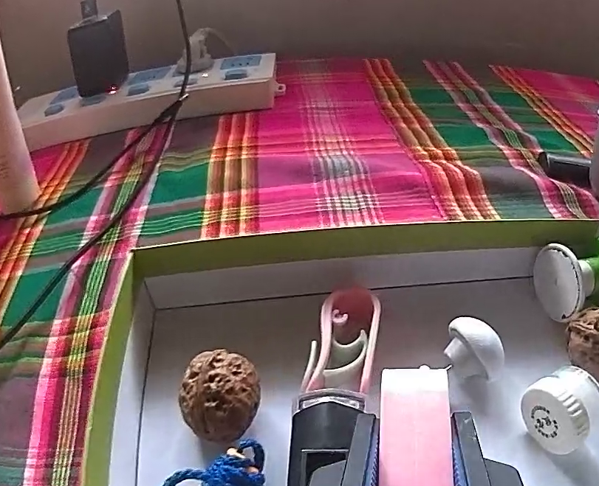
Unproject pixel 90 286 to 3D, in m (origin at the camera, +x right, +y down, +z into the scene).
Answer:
(-0.106, 0.017, 0.211)

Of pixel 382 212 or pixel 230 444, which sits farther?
pixel 382 212

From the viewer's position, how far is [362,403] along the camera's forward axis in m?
0.13

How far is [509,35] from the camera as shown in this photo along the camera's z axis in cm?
46.4

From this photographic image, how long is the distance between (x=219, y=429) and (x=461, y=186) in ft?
0.62

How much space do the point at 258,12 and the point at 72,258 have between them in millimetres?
346

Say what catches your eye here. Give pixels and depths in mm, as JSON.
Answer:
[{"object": "pink-and-white clip", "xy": [343, 338], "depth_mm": 157}, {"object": "white power strip", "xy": [147, 99], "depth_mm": 336}, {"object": "black charger", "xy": [99, 51], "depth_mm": 333}, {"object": "white-and-green spool", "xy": [583, 272], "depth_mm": 156}, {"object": "white ribbed cap", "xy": [560, 416], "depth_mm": 117}, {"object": "brown walnut", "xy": [221, 394], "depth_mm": 134}]

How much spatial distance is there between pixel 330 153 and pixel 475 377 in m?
0.18

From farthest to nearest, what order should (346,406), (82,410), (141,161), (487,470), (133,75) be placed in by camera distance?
(133,75) → (141,161) → (82,410) → (346,406) → (487,470)

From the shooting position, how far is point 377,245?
17.8 cm

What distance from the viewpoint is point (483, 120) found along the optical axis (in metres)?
0.33

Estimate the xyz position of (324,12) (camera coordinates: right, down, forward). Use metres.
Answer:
(0.013, -0.250, 0.449)

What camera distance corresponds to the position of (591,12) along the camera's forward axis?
0.44 metres

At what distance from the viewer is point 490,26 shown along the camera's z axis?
1.507 ft

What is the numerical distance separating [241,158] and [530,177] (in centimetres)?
18.2

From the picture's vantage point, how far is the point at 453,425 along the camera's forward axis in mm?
100

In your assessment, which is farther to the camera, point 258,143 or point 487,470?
point 258,143

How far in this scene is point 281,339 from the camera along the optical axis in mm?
177
